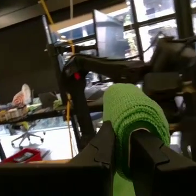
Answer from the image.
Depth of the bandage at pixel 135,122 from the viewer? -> 9.0 cm.
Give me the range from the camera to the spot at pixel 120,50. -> 128.5 cm.
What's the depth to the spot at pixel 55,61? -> 110.7 cm.
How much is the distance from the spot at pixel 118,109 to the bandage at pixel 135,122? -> 1.4 cm.
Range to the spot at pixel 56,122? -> 371.8 cm.
